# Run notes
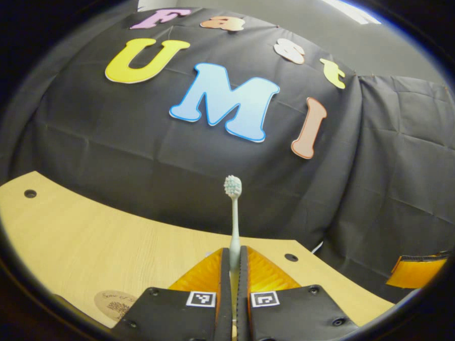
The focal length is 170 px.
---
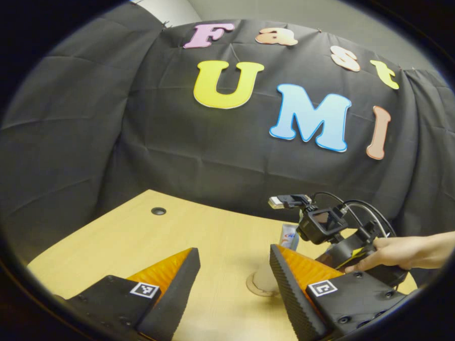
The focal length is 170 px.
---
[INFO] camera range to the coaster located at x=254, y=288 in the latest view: 30 centimeters
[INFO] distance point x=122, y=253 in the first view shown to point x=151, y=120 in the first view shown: 54 centimeters
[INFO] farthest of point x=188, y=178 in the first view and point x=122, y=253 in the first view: point x=188, y=178 in the first view
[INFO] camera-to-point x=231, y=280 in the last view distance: 33 centimeters
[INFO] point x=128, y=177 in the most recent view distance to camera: 92 centimeters
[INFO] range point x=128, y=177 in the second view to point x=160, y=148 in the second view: 33 centimeters
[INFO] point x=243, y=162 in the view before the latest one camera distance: 68 centimeters
